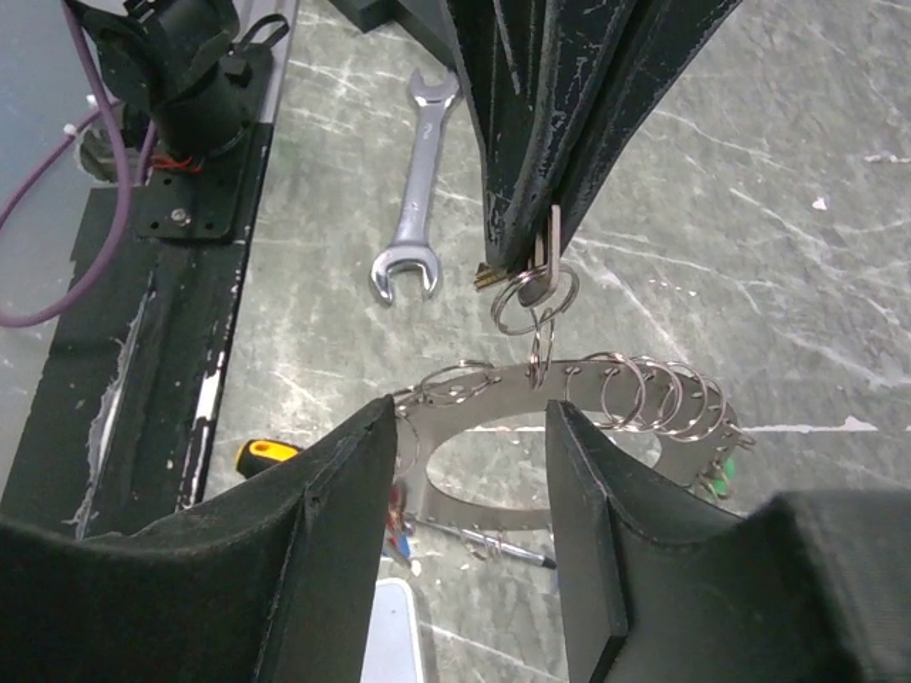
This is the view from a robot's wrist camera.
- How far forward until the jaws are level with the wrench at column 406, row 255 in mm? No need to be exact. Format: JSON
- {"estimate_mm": 251}
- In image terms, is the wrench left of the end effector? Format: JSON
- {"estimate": true}
